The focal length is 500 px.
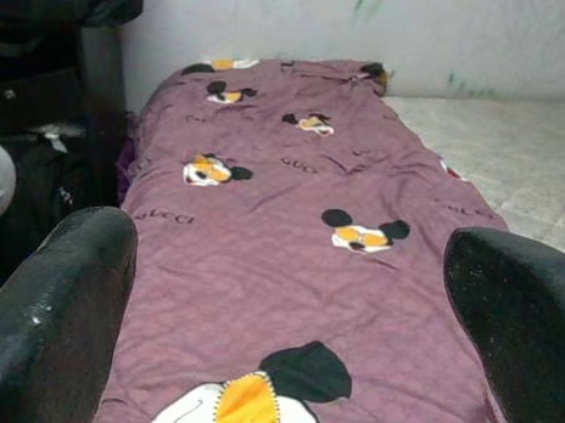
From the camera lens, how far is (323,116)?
119.3 centimetres

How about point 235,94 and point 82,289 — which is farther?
point 235,94

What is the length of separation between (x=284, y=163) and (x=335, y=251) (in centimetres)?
28.8

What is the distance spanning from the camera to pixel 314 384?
1.656ft

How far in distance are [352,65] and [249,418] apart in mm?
1142

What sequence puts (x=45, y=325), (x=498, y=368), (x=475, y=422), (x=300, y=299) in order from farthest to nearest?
1. (x=300, y=299)
2. (x=475, y=422)
3. (x=498, y=368)
4. (x=45, y=325)

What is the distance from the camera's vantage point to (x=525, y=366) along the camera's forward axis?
7.8 cm

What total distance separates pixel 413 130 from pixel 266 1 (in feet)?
1.716

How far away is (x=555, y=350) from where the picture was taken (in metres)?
0.070

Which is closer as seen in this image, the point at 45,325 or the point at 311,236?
the point at 45,325

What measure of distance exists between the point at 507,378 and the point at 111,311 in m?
0.067

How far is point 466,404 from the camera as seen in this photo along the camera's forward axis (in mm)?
496

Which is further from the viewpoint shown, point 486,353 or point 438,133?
point 438,133

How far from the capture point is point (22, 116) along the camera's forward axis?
40.03 inches

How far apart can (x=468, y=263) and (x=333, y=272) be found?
1.947 ft

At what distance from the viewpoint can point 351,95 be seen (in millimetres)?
1317

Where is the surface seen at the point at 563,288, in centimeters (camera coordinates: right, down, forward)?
(3.9, 1.1, 7.0)

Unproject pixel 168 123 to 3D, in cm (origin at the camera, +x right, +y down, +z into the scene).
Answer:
(-25.5, -19.6, 109.0)

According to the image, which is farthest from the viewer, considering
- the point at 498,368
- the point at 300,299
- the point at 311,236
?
the point at 311,236

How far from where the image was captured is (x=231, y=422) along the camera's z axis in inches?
18.08

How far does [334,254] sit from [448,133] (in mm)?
662

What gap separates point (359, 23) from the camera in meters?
1.374

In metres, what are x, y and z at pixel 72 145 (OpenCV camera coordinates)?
(-0.470, -0.148, 1.083)
